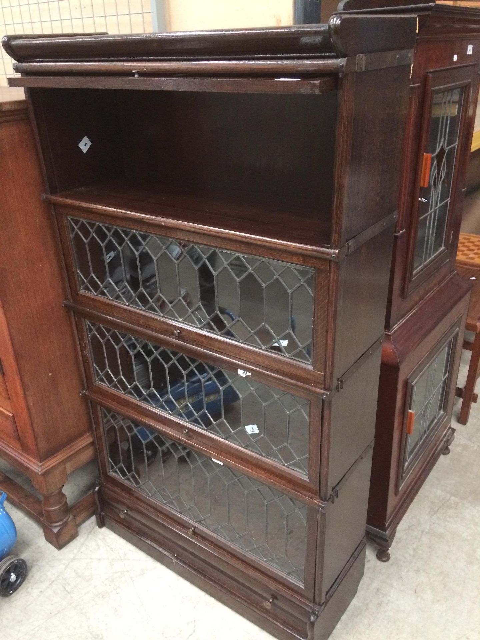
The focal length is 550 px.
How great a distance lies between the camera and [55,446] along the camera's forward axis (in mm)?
1635

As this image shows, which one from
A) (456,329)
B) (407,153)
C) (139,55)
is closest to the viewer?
(139,55)

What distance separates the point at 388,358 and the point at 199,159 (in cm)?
72

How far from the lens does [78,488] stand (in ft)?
6.56

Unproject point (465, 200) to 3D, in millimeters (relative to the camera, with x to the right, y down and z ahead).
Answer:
(1310, -696, 3191)

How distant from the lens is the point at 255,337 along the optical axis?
1.17m

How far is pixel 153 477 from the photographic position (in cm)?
165

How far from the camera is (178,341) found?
4.28 feet

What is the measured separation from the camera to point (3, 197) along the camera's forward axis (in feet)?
4.34

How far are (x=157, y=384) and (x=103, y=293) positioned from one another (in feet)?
0.92

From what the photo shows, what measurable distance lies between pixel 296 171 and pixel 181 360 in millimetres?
540

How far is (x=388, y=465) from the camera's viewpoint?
158 cm

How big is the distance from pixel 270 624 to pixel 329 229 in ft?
3.51

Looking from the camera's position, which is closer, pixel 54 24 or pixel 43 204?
pixel 43 204

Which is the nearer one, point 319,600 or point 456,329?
point 319,600

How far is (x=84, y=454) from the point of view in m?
1.71

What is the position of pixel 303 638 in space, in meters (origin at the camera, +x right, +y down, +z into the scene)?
(0.16, 0.81, 1.40)

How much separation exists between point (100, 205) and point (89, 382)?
59cm

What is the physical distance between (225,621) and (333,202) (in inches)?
47.5

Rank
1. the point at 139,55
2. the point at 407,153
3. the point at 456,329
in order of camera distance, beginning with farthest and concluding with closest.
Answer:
the point at 456,329 → the point at 407,153 → the point at 139,55

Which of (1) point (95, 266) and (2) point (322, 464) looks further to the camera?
(1) point (95, 266)

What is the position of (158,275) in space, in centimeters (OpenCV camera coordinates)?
(-19, -10, 128)

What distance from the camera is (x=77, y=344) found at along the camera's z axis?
1.58m
